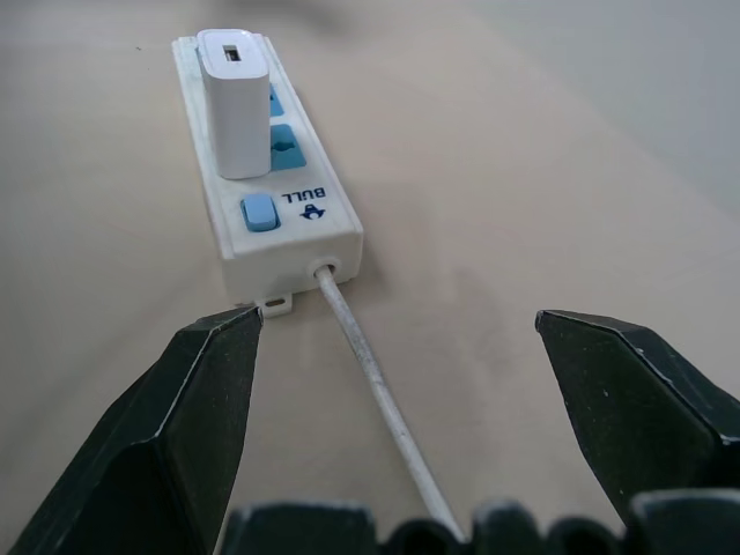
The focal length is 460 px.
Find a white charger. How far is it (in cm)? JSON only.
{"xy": [235, 68], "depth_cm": 16.4}
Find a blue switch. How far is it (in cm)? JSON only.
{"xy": [258, 208], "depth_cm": 17.5}
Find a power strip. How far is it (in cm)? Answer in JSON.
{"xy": [273, 251], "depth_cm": 17.0}
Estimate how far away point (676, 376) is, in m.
0.065
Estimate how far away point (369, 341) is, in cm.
18.5
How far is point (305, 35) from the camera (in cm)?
33.3
